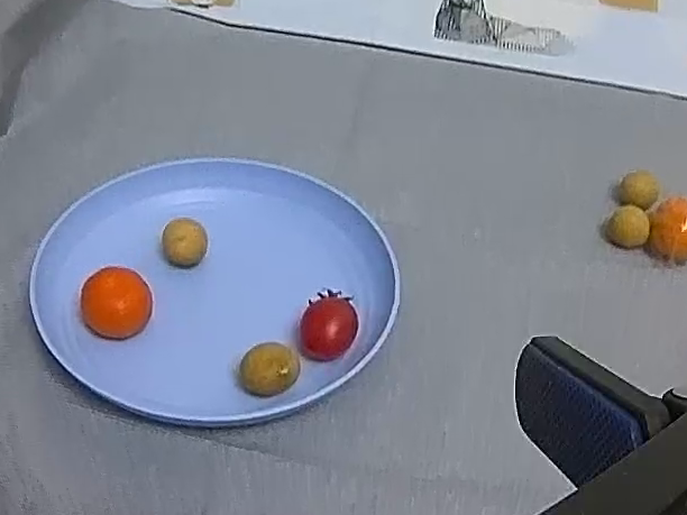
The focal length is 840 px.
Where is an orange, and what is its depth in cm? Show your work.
Pixel: (112, 302)
Edges: (116, 266), (116, 339)
Apparent size = 339 - 266 = 73 px
Physical size ≈ 3.8 cm
Depth = focal length * physical size / apparent size = 840 * 3.8 / 73 = 43.7 cm
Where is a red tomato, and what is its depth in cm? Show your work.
Pixel: (330, 322)
Edges: (317, 359), (339, 294)
Apparent size = sqrt((339 - 317)^2 + (359 - 294)^2) = 69 px
Physical size ≈ 3.5 cm
Depth = focal length * physical size / apparent size = 840 * 3.5 / 69 = 42.6 cm
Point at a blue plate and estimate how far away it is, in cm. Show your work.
Pixel: (286, 237)
Edges: (29, 292), (399, 292)
Apparent size = 399 - 29 = 370 px
Physical size ≈ 19.5 cm
Depth = focal length * physical size / apparent size = 840 * 19.5 / 370 = 44.3 cm
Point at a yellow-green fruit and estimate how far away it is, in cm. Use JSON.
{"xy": [267, 368], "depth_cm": 39.5}
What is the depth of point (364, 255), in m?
0.465
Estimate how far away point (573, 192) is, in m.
0.529
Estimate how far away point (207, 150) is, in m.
0.574
